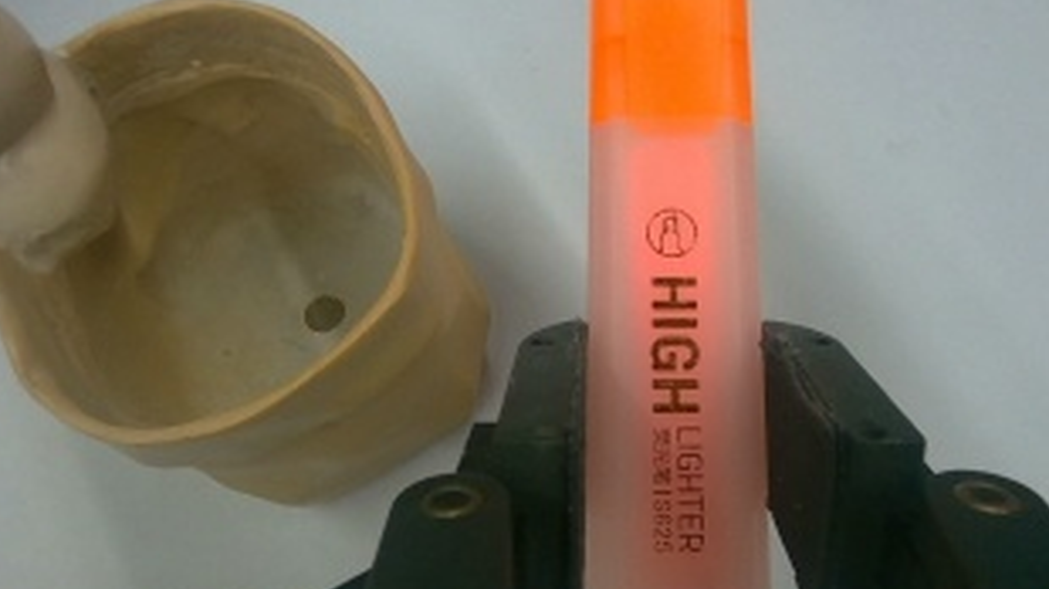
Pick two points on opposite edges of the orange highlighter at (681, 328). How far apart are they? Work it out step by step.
Real size: about 2.0 cm
Edges: (590, 328), (759, 328)
Size in pixels = 759 - 590 = 169 px
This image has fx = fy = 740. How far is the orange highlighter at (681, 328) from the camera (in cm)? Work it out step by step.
Depth = focal length * real size / size in pixels = 740 * 2.0 / 169 = 8.8 cm
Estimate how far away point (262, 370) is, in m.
0.17
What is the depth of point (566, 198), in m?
0.20
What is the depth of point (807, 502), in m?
0.08
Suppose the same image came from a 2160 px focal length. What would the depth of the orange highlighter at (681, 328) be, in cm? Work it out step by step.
Depth = focal length * real size / size in pixels = 2160 * 2.0 / 169 = 25.6 cm
